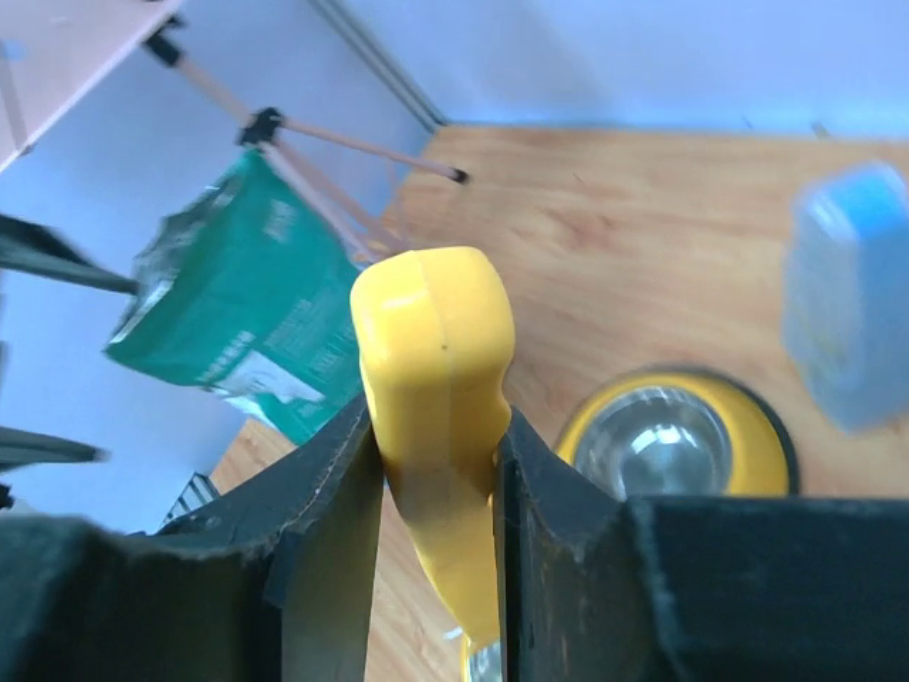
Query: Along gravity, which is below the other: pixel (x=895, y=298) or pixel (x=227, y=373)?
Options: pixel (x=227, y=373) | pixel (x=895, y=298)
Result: pixel (x=895, y=298)
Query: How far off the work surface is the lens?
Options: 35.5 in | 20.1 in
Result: 20.1 in
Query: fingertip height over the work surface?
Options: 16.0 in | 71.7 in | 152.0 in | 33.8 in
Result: 16.0 in
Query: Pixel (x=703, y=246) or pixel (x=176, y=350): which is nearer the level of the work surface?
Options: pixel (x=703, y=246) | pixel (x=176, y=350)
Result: pixel (x=703, y=246)
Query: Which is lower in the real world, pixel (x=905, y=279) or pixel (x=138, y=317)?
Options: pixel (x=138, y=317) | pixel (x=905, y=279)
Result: pixel (x=905, y=279)
